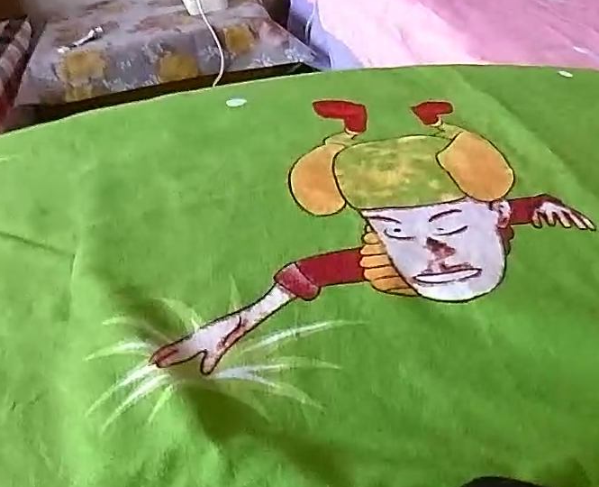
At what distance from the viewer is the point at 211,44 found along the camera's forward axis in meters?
0.99

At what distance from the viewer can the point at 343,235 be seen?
19.7cm

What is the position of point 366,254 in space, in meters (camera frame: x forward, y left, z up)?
(0.189, -0.023, -0.004)

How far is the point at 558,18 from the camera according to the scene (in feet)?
2.50

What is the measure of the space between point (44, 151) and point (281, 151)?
0.12 meters

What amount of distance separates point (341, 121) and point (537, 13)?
2.281 ft

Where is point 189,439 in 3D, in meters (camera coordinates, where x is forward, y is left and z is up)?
(0.134, 0.028, -0.049)

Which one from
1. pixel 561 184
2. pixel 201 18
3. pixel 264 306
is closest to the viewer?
pixel 264 306

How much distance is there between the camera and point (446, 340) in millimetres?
159

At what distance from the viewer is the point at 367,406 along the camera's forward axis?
142mm

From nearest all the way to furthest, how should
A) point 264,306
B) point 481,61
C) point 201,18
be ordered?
1. point 264,306
2. point 481,61
3. point 201,18

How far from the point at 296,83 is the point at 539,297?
0.18 meters

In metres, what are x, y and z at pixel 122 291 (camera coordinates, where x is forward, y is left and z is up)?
(0.178, 0.059, -0.014)

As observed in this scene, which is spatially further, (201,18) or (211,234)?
(201,18)

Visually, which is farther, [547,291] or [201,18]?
[201,18]

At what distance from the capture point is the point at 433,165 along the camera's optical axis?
0.766 ft

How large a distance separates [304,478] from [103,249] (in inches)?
4.57

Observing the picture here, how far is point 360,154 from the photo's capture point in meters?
0.24

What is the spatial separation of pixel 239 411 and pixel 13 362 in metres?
0.08

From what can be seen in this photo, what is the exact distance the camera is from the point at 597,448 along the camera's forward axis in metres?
0.13

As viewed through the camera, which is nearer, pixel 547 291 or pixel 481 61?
pixel 547 291

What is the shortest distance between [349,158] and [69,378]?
0.472ft

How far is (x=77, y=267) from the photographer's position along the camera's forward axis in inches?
7.45
